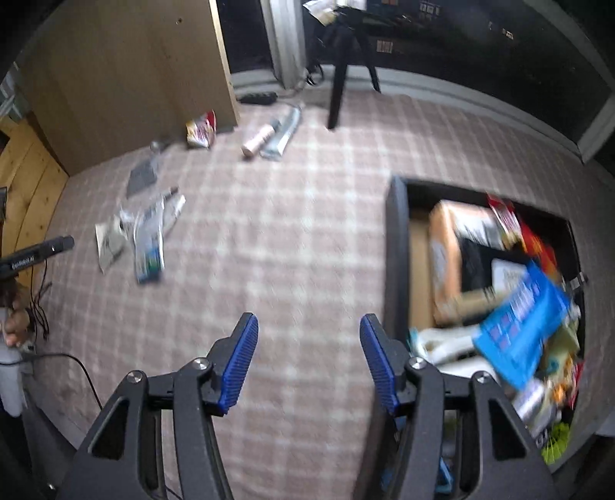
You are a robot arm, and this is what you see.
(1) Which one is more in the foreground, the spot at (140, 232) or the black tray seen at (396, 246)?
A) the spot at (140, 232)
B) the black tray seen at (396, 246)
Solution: B
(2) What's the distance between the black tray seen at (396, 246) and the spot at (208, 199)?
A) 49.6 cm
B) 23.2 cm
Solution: B
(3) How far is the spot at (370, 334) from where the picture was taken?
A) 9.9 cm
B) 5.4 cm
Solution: A
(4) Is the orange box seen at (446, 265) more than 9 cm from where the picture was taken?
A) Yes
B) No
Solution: A
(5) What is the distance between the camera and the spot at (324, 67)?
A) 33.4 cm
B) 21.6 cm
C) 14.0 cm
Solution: A
